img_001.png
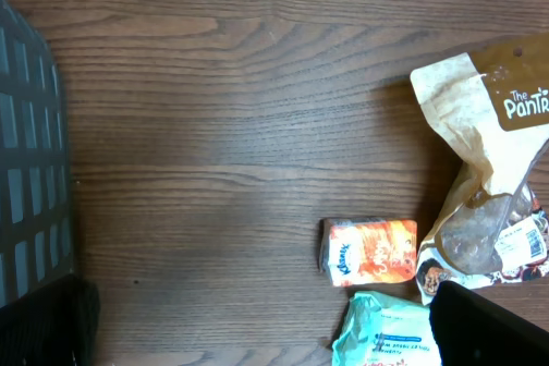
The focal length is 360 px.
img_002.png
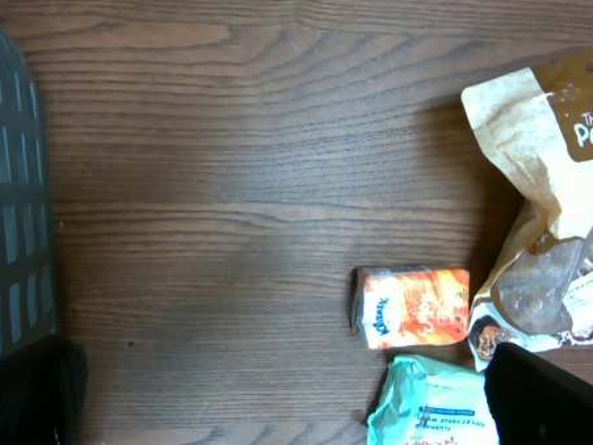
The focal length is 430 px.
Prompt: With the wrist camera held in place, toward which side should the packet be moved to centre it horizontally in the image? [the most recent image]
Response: left

